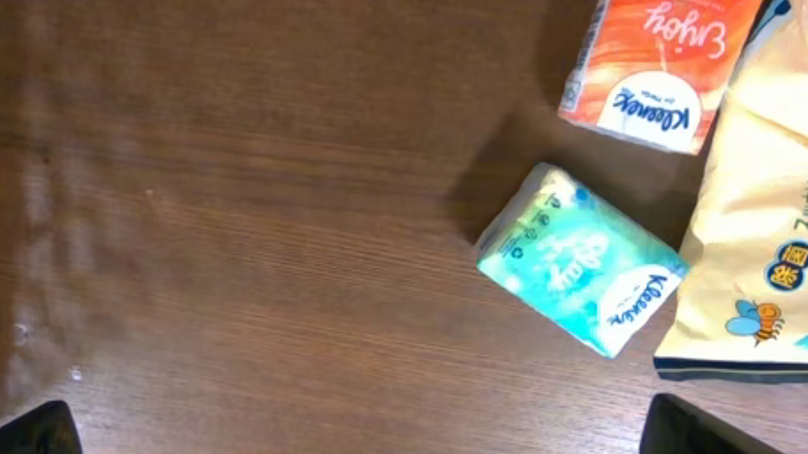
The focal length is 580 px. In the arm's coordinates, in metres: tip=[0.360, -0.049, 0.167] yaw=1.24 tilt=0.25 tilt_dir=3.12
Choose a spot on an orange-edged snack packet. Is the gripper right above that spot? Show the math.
Orange-edged snack packet: at (679, 2)
Where the gripper would land: (393, 217)
Error right in the image ≈ 0.104 m
Error up in the image ≈ 0.091 m
Image right, in the arm's axes = (cos(yaw), sin(yaw)) = (cos(1.24), sin(1.24)) = (0.325, 0.946)
Image up, in the arm's axes = (-sin(yaw), cos(yaw)) = (-0.946, 0.325)
Move = error right × image right + error up × image up = 0.104 × (0.325, 0.946) + 0.091 × (-0.946, 0.325) = (-0.052, 0.128) m
New position = tip + move = (0.360, -0.049) + (-0.052, 0.128) = (0.308, 0.079) m
Length of the move = √((-0.052)² + 0.128²) = 0.138 m
Lined up (within 0.02 m)? 0.138 ≥ 0.02, so no
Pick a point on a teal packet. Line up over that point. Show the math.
Teal packet: at (566, 252)
Where the gripper would land: (393, 217)
Error right in the image ≈ 0.072 m
Error up in the image ≈ -0.007 m
Image right, in the arm's axes = (cos(yaw), sin(yaw)) = (cos(1.24), sin(1.24)) = (0.325, 0.946)
Image up, in the arm's axes = (-sin(yaw), cos(yaw)) = (-0.946, 0.325)
Move = error right × image right + error up × image up = 0.072 × (0.325, 0.946) + (-0.007) × (-0.946, 0.325) = (0.030, 0.066) m
New position = tip + move = (0.360, -0.049) + (0.030, 0.066) = (0.390, 0.017) m
Length of the move = √(0.030² + 0.066²) = 0.072 m
Lined up to begin with (within 0.02 m)? 0.072 ≥ 0.02, so no
